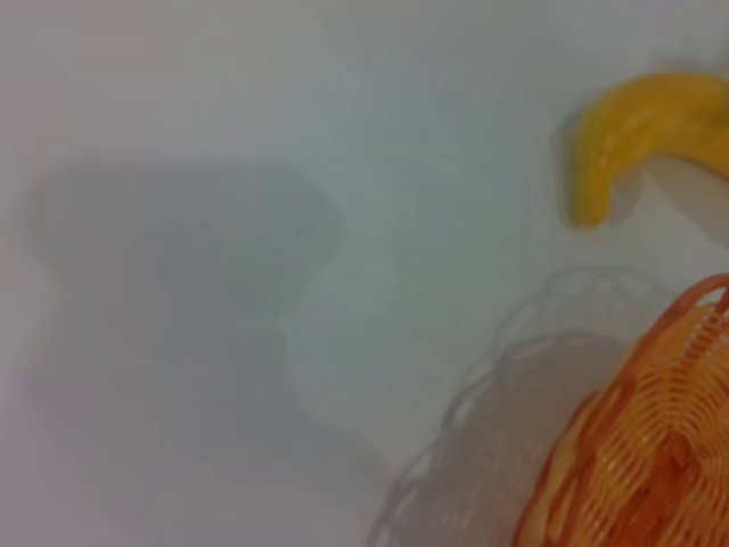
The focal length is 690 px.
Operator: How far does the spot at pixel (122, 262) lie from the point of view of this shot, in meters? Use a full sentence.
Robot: The depth of the spot at pixel (122, 262) is 0.240 meters.
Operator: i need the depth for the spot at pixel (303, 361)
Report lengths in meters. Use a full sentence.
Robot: The spot at pixel (303, 361) sits 0.247 meters from the camera.
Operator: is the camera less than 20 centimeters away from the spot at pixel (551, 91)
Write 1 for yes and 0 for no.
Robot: 0
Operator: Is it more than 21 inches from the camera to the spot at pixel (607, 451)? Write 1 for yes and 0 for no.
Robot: 0
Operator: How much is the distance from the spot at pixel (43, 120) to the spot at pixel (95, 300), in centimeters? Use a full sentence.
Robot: The segment joining the spot at pixel (43, 120) and the spot at pixel (95, 300) has a length of 7.3 centimeters.
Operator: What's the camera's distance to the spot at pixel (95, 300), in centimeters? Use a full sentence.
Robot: From where the picture was taken, the spot at pixel (95, 300) is about 23.1 centimeters away.
